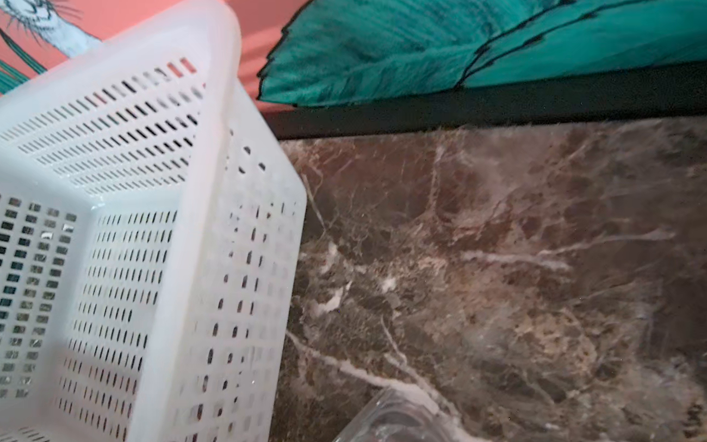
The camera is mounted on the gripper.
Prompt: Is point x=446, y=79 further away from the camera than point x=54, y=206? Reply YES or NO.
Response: NO

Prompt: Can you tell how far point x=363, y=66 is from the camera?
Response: roughly 245 mm

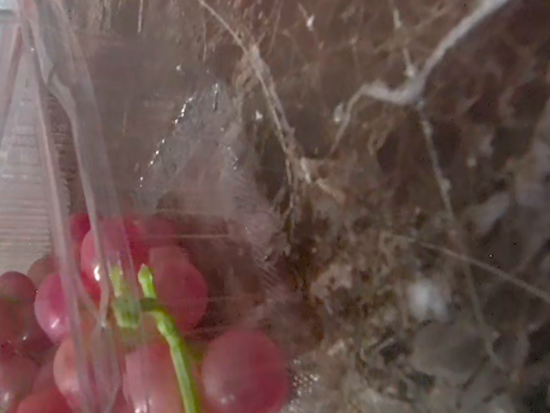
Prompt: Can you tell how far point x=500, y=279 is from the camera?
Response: roughly 105 mm

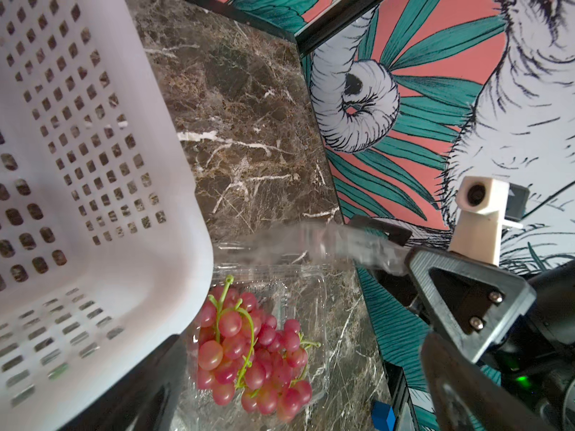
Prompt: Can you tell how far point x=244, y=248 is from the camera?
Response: roughly 297 mm

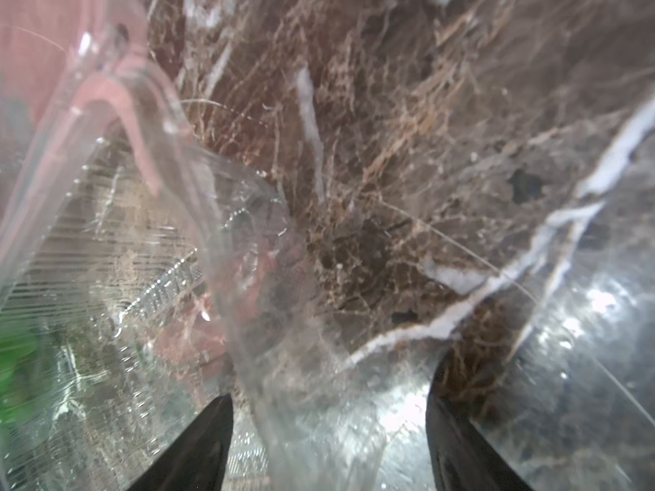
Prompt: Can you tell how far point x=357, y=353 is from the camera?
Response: roughly 106 mm

